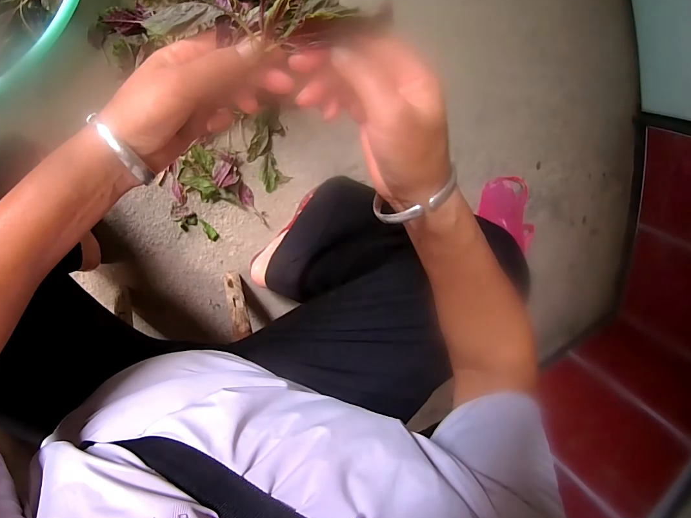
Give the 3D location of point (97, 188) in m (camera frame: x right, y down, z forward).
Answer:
(-0.143, -0.042, 0.195)

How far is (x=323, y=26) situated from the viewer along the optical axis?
20.2 centimetres

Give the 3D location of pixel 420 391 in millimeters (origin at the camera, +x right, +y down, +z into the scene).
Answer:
(85, 144, 414)

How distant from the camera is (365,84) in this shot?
20.8 centimetres

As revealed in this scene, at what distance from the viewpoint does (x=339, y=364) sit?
1.318 feet

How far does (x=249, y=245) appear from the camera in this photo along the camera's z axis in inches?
26.66

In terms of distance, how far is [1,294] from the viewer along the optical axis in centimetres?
16.0

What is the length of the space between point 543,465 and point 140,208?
62.3 centimetres

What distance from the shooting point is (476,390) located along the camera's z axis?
0.334 metres

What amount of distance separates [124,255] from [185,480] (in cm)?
52.1

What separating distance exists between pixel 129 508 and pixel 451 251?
24.2 cm

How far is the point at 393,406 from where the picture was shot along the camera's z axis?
41.8 cm

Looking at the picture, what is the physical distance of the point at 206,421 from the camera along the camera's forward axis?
214mm

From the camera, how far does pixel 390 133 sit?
0.209 metres

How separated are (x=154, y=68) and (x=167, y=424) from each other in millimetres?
220

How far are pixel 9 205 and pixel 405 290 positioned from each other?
360mm

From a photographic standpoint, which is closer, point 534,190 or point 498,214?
point 498,214

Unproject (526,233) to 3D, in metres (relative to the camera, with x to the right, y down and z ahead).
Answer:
(0.485, -0.067, 0.979)

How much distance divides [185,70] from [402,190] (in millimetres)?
148
